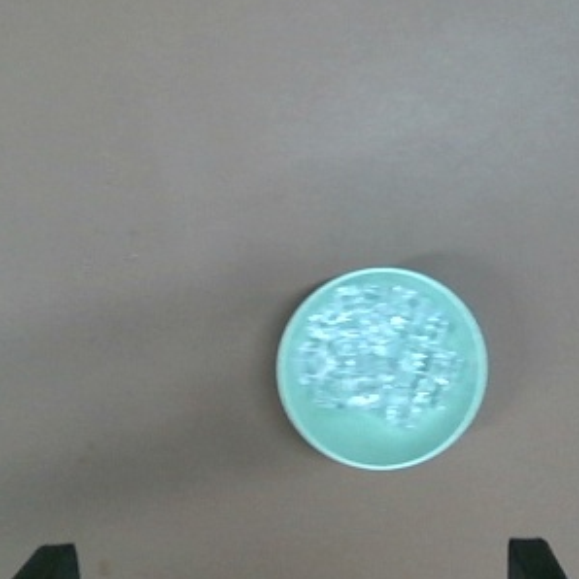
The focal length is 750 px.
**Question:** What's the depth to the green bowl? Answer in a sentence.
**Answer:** I'd say 0.519 m.

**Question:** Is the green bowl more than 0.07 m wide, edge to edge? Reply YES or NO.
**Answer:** YES.

